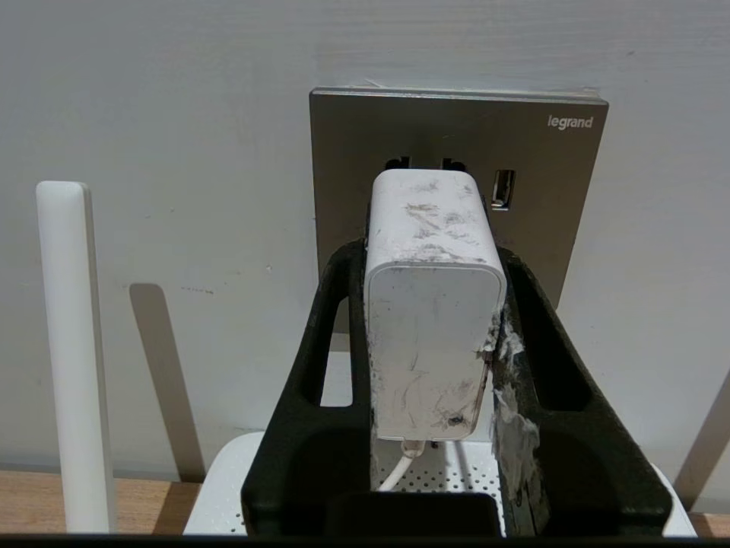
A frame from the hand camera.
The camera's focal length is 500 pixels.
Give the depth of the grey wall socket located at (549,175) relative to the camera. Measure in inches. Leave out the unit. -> 6.3
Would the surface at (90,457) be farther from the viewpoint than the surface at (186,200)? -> no
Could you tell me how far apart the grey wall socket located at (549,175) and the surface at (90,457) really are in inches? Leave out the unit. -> 6.8
